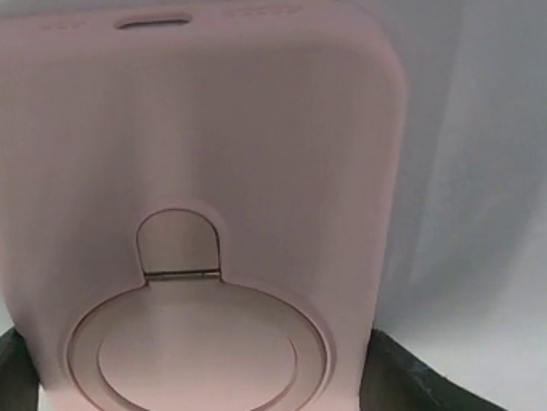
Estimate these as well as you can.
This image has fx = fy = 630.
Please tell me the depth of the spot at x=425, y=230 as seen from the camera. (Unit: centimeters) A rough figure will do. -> 12
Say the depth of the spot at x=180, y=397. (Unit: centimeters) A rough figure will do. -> 13
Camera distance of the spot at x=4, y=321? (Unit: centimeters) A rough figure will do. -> 13
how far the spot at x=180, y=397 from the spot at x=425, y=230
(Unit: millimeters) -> 61
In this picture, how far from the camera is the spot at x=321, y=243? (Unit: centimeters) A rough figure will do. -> 11
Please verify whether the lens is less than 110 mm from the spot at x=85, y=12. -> yes
